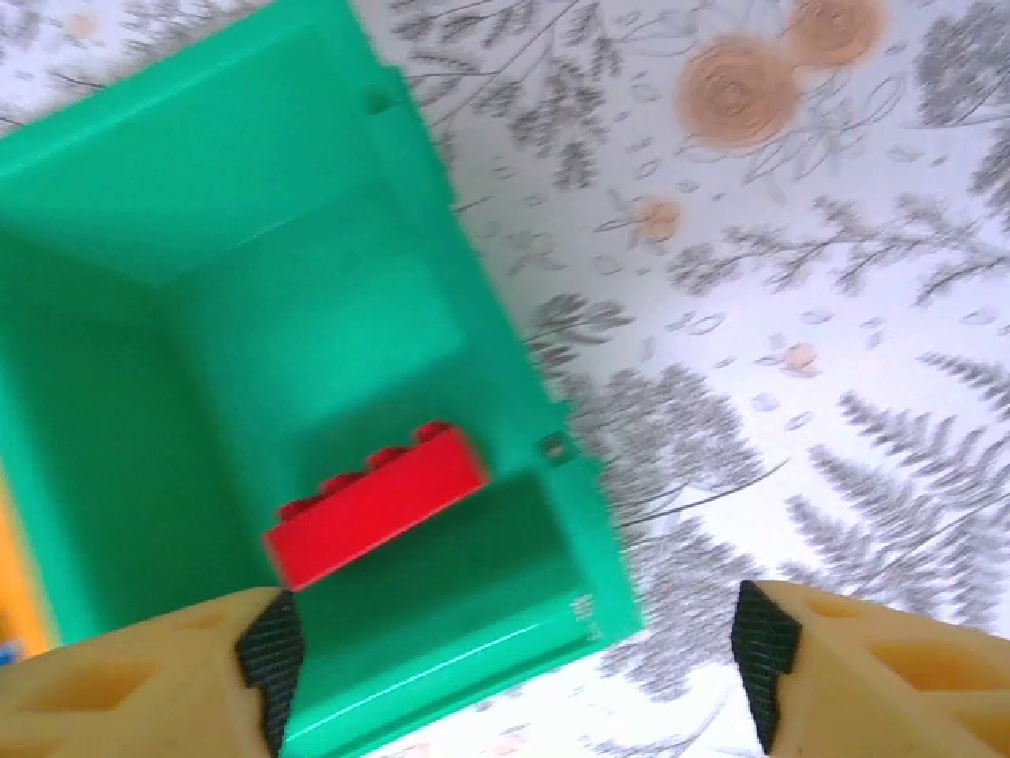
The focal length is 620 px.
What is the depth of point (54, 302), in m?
0.167
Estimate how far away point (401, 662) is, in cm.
16.7
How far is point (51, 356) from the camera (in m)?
0.157
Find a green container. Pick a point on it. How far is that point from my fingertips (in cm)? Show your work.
Where the fingertips would meet: pixel (517, 613), depth ≈ 9.3 cm
Green container: pixel (190, 251), depth ≈ 21.1 cm
Forward = object depth − fingertip depth = 21.1 − 9.3 = 11.8 cm
Right of the fingertips ≈ -11.1 cm
Down from the fingertips ≈ -7.9 cm
Straight-line distance = √(forward² + right² + down²) = √(11.8² + (-11.1)² + (-7.9)²) = 18.0 cm
